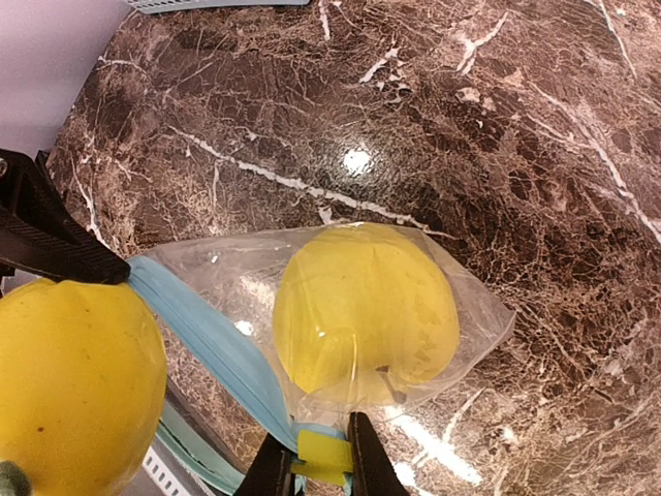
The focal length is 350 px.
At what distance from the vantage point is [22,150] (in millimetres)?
438

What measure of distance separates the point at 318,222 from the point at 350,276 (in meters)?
0.13

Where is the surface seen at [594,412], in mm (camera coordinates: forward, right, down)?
(162, 174, 104)

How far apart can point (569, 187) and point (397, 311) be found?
159 millimetres

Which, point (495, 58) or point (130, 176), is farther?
point (130, 176)

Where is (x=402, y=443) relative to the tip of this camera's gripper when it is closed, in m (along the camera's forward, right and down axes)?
(0.116, 0.054, 0.079)

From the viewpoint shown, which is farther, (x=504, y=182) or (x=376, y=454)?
(x=504, y=182)

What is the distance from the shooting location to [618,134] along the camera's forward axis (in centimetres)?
16.7

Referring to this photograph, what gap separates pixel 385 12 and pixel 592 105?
6.70 inches

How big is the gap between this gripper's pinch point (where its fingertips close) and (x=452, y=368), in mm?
132

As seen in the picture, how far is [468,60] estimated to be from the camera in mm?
210

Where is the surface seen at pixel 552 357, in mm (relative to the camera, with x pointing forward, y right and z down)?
(178, 141, 66)

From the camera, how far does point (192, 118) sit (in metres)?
0.30

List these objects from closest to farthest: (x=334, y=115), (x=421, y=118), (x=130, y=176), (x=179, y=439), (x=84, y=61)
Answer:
(x=421, y=118) → (x=334, y=115) → (x=179, y=439) → (x=130, y=176) → (x=84, y=61)

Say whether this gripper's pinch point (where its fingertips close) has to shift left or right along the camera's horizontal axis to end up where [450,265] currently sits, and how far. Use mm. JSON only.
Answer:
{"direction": "right", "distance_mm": 79}

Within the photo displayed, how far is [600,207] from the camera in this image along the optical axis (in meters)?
0.17

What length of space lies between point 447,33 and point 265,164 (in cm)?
17.2

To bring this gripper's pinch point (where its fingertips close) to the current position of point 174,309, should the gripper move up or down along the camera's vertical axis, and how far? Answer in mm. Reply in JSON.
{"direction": "up", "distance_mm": 35}

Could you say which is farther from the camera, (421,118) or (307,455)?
(421,118)

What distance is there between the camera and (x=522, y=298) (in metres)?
0.19

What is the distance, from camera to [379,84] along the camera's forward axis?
234 mm

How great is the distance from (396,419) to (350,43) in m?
0.28

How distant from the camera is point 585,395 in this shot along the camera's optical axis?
0.17 m

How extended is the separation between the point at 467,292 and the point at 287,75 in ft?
0.70

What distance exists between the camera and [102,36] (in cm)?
39.6

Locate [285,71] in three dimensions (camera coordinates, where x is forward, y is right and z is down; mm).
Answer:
(267, -29, -146)

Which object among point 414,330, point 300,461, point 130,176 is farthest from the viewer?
point 130,176
